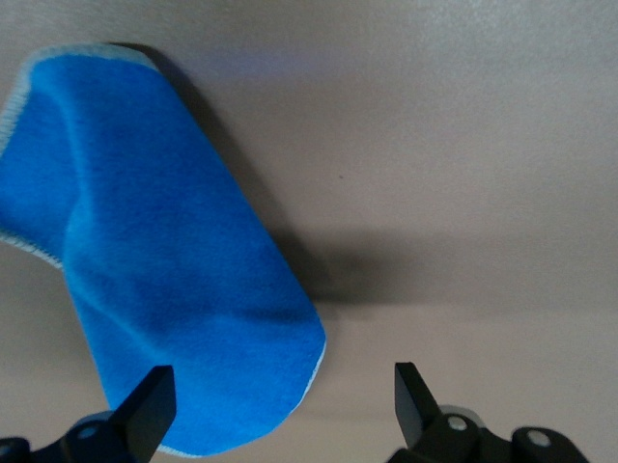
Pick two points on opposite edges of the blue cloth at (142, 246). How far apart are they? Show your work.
Real size ≈ 20.1 cm
Opposite edges: (25, 64), (263, 435)
Size in the image = √((263 - 25)² + (435 - 64)²) = 441 px
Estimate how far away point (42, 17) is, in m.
0.130
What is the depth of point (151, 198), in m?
0.146
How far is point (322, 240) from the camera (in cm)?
17.0
